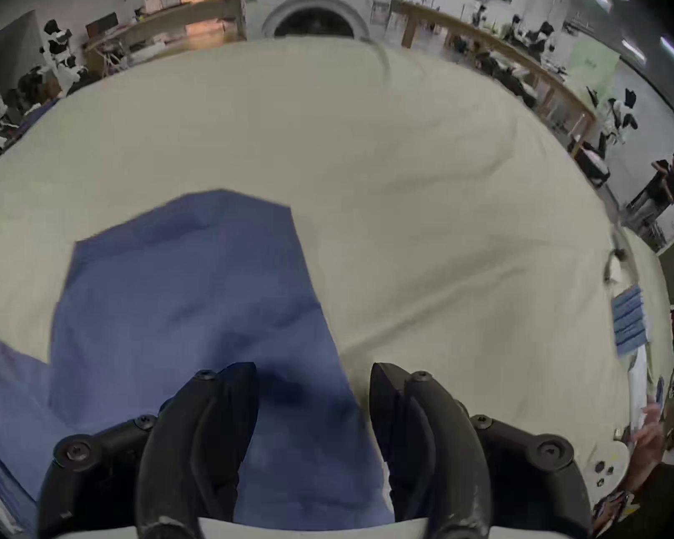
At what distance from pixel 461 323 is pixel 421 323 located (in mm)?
29

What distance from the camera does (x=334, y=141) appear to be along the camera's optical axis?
0.189 m

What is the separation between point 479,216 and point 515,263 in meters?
0.050

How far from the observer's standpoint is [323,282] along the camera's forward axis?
13.3cm

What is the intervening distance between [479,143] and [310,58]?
1.013 ft

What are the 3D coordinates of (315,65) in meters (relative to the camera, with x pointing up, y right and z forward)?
(0.322, -0.025, 0.282)

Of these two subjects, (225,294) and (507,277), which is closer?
(225,294)

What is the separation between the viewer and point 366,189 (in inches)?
6.60

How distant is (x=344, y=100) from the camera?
22.7 centimetres

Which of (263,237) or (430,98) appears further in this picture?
(430,98)

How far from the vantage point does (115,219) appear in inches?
5.09

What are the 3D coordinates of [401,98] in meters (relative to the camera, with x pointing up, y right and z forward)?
(0.223, 0.091, 0.252)

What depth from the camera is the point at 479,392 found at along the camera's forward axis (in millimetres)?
117

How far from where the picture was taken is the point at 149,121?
18.7 centimetres

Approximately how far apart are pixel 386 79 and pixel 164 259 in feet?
1.215

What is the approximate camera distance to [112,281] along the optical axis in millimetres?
113

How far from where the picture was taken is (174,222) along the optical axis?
0.135 m

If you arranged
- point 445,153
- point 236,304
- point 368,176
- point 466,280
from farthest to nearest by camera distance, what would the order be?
point 445,153
point 368,176
point 466,280
point 236,304

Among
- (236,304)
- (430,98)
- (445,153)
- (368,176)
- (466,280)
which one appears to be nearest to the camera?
(236,304)

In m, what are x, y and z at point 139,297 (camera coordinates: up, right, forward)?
(-0.019, -0.122, 0.113)

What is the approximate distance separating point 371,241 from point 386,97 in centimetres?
22.6

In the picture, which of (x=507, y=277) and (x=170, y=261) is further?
(x=507, y=277)

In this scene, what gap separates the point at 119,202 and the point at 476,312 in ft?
0.939
